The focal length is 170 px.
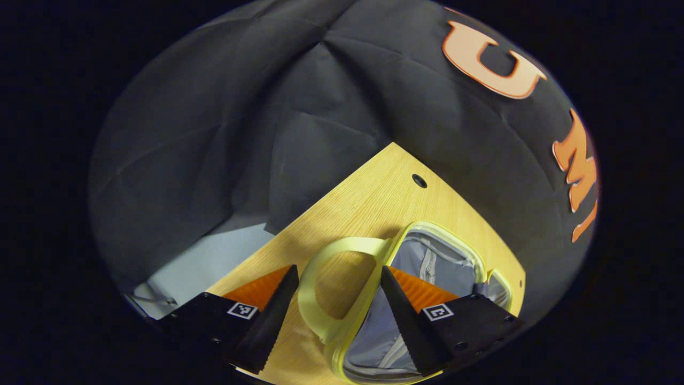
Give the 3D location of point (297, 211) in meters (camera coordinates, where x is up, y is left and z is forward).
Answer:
(-0.090, 0.224, 0.836)

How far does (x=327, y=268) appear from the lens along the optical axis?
0.602ft

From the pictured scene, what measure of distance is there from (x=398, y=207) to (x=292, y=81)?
54.8cm

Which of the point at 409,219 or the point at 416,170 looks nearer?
the point at 409,219

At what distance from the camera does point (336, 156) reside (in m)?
0.630

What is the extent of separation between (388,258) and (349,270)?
5.2cm

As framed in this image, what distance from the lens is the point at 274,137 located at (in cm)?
60.1

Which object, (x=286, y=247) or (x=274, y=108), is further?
(x=274, y=108)

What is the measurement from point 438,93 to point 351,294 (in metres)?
0.542

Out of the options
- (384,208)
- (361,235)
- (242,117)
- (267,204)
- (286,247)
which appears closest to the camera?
(286,247)

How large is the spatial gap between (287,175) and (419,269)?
0.658m

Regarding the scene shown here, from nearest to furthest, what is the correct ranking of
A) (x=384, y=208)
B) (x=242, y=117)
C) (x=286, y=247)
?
(x=286, y=247) < (x=384, y=208) < (x=242, y=117)

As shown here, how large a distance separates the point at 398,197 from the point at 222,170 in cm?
60.3

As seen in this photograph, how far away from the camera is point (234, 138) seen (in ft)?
1.518

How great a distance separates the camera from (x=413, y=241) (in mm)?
250

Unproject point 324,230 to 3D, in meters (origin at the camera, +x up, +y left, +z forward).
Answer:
(-0.055, 0.024, 0.230)

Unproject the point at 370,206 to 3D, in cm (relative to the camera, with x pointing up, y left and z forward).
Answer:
(-2.3, -5.1, 30.6)

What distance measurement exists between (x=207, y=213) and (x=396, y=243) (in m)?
0.791

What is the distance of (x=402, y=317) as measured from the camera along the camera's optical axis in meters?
0.073

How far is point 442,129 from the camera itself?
15.99 inches

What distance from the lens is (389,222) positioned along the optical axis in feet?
0.971

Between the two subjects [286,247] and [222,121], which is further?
[222,121]

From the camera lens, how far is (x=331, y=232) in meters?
0.233
